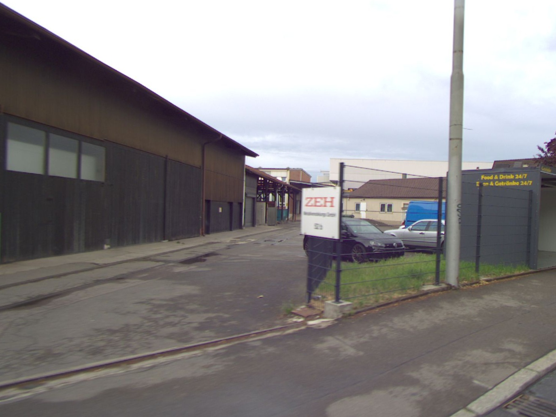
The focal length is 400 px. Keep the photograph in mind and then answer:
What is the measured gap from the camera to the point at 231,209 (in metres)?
30.3

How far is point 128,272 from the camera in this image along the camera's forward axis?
10.9 meters

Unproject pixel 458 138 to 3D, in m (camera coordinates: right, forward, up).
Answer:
(3.17, 6.83, 1.19)

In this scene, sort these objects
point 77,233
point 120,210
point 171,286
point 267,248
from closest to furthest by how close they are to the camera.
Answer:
point 171,286
point 77,233
point 120,210
point 267,248

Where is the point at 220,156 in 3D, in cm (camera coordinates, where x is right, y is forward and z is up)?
(-378, 2732, 336)

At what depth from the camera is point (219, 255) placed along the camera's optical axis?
49.4ft

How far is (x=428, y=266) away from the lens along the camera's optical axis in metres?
8.74

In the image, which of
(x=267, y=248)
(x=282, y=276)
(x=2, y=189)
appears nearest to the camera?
(x=282, y=276)

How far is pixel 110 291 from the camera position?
27.3 ft

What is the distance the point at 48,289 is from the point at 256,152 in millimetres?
24014

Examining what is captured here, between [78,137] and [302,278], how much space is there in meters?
9.18

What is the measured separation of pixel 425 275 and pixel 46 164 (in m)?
11.2

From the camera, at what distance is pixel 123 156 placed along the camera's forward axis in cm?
1642

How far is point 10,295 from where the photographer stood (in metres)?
8.00

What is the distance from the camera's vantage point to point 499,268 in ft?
27.2

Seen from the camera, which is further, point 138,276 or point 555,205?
point 555,205

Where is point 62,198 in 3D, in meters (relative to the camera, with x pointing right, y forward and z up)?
(-6.66, 13.19, 0.28)

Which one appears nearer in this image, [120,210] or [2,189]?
[2,189]

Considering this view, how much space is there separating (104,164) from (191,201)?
760 centimetres

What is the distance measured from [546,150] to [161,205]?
60.7ft

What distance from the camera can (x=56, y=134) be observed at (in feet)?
42.5

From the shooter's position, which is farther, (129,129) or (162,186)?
(162,186)

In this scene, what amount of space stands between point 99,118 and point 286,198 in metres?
55.9
